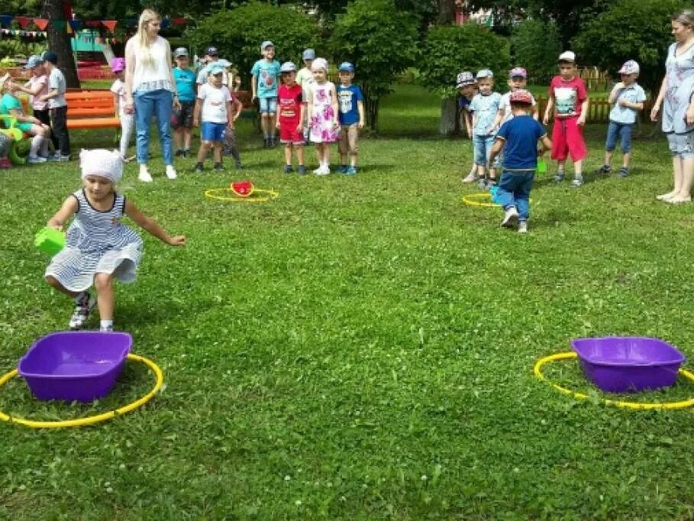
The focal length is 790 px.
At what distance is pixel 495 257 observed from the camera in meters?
6.97

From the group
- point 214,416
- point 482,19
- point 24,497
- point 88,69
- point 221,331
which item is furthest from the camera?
point 88,69

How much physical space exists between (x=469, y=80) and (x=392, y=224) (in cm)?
430

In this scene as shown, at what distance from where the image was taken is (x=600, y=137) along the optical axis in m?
17.9

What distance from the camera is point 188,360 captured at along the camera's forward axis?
4779 millimetres

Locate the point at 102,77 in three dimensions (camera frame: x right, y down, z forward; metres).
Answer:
(-13.16, -9.86, 42.71)

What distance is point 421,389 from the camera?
4382 millimetres

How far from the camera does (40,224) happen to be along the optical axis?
8268 millimetres

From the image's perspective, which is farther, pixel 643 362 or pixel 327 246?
pixel 327 246

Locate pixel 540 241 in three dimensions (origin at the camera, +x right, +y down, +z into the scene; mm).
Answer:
(1890, -190, 7616)

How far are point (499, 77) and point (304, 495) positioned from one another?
48.6 ft

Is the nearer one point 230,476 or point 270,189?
point 230,476

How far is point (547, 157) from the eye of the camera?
13.9m

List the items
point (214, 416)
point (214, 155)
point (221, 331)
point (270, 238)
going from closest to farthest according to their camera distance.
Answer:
point (214, 416)
point (221, 331)
point (270, 238)
point (214, 155)

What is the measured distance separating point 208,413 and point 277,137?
43.6ft

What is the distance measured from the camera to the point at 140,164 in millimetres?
11003

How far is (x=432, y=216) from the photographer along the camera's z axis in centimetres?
871

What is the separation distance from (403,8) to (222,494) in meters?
17.7

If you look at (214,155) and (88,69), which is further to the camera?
(88,69)

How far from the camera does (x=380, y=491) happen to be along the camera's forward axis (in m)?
3.40

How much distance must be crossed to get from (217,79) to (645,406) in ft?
30.3

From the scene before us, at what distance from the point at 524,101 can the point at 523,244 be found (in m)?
1.70

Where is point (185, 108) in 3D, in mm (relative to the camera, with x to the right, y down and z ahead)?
(-2839, -2673, 13941)
